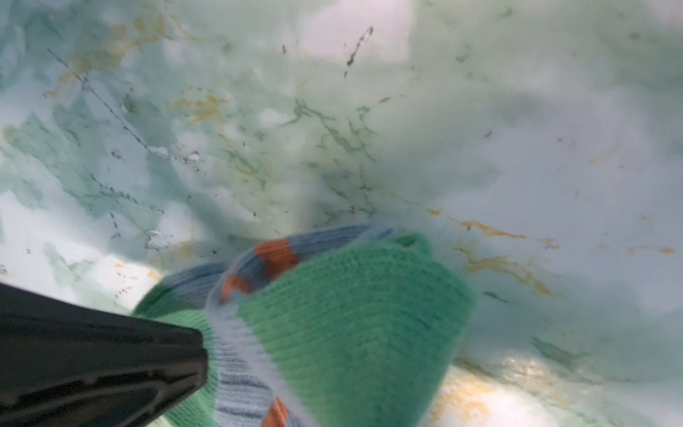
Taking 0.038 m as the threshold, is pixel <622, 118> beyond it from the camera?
Yes.
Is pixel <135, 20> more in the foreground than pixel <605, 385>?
No.
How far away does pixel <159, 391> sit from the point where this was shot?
0.106 m.
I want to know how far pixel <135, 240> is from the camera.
0.163 m.
